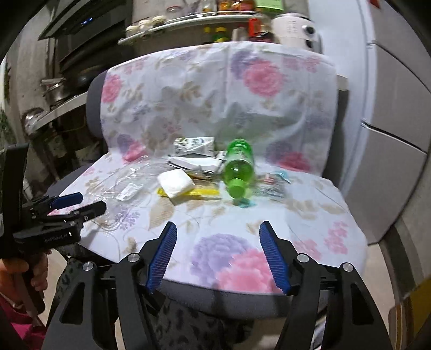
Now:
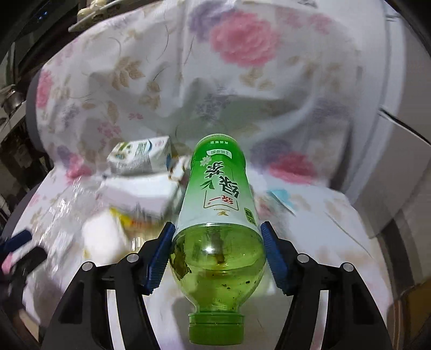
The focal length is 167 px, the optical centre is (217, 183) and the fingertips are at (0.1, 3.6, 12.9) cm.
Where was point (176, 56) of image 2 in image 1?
[222, 87]
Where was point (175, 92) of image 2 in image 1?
[221, 109]
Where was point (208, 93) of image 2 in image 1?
[241, 111]
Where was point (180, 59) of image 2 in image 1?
[225, 89]
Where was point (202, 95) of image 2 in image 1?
[237, 112]
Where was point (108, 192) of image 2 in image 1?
[176, 161]
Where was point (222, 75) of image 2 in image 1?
[249, 101]
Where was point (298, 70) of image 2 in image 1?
[295, 98]
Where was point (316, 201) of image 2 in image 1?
[307, 179]
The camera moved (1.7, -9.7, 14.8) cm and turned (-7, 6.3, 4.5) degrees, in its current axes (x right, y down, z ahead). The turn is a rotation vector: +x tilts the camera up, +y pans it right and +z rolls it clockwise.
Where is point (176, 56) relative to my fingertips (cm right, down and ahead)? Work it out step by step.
Same point in image 1: (222, 87)
Lens distortion: too large to triangulate
Depth ≈ 19.4 cm
Right of the camera ≈ -6.2 cm
Down from the camera ≈ -19.3 cm
From the fingertips = (right, down, depth) − fingertips = (-6.2, -19.3, 19.4) − (0.1, 3.6, 12.9) = (-6.3, -22.9, 6.5) cm
Would closing now pinch that exact spot? no
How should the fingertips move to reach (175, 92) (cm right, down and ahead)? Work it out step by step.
Same point in image 1: (221, 109)
Lens distortion: too large to triangulate
Depth ≈ 22.5 cm
Right of the camera ≈ -6.5 cm
Down from the camera ≈ -14.1 cm
From the fingertips = (right, down, depth) − fingertips = (-6.5, -14.1, 22.5) − (0.1, 3.6, 12.9) = (-6.6, -17.7, 9.6) cm
Would closing now pinch that exact spot? no
